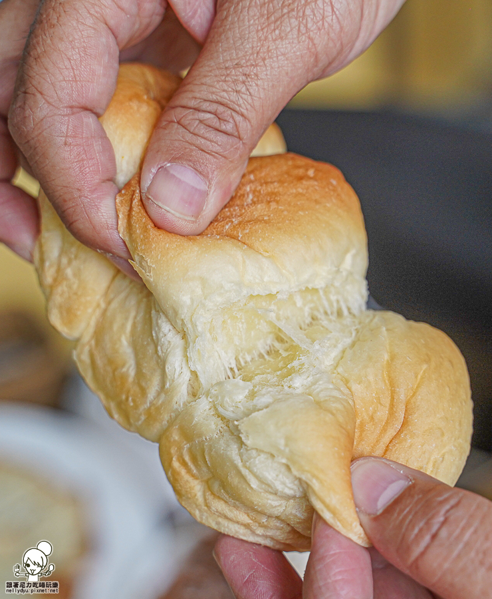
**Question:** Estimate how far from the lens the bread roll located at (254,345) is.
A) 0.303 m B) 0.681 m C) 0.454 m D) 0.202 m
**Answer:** D

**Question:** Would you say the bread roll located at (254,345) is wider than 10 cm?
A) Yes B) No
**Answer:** B

